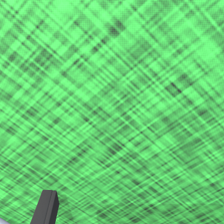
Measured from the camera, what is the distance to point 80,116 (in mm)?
127

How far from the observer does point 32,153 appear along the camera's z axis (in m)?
0.142

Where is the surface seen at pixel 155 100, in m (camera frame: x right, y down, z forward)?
(0.017, -0.004, 0.119)

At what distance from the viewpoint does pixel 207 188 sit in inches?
5.71

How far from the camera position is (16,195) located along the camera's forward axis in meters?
0.161

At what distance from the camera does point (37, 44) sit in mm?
110

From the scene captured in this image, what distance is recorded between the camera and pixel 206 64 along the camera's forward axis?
4.28 inches

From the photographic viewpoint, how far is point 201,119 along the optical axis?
0.402 ft

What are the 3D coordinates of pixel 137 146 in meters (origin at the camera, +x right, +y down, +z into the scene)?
(0.011, 0.015, 0.134)

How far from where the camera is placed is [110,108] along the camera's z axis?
12.3 centimetres

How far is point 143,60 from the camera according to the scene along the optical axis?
11.0 centimetres

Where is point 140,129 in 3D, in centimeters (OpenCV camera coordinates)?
(1.2, 0.7, 12.8)

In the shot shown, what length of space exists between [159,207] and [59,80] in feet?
0.270

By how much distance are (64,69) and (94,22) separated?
0.069ft
